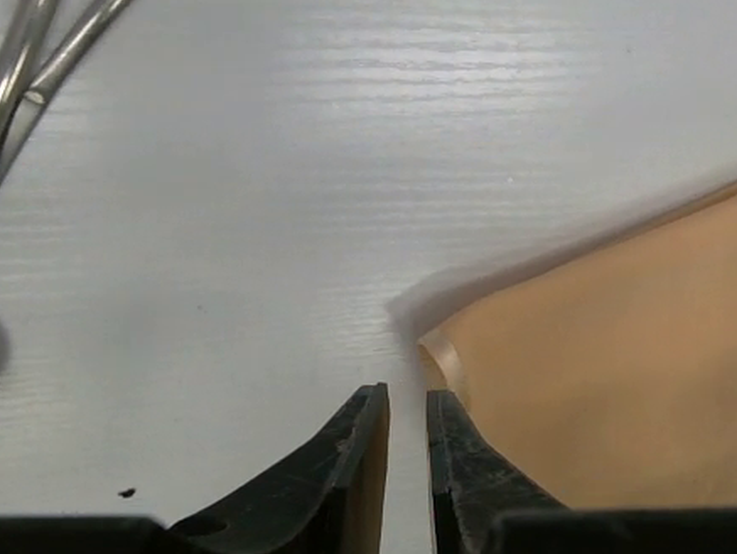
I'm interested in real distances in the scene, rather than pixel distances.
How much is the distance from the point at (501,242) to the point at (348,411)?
5.8 inches

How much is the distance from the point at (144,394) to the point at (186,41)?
4.5 inches

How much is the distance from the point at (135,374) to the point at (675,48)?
9.3 inches

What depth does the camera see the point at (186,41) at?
8.1 inches

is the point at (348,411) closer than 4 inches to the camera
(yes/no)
no

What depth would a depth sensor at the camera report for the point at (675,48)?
10.1 inches

